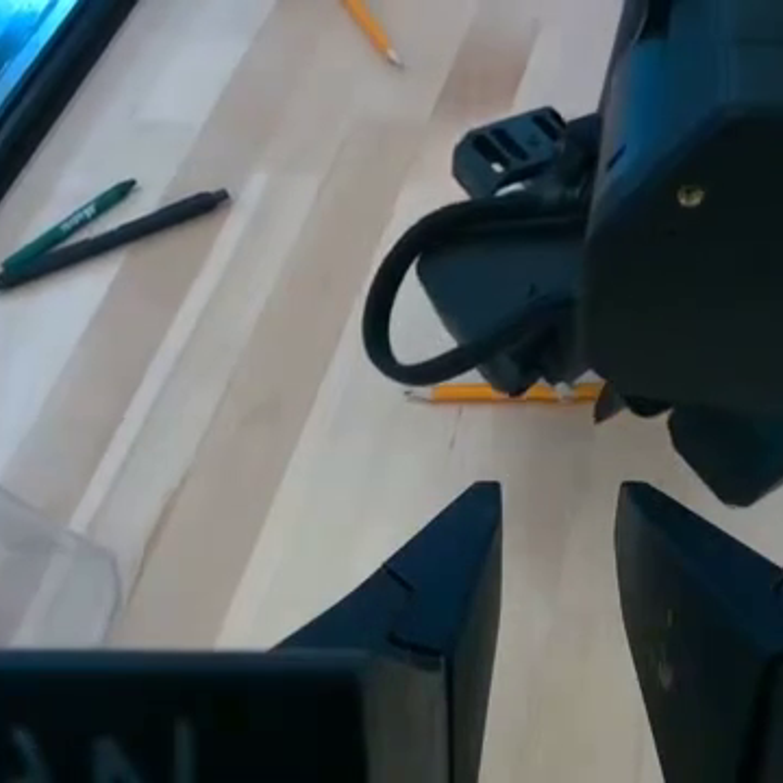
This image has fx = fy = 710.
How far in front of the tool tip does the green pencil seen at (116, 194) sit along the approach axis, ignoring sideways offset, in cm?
About 34.1 cm along the axis.

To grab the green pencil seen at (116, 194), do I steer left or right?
Left, as far as I can tell.

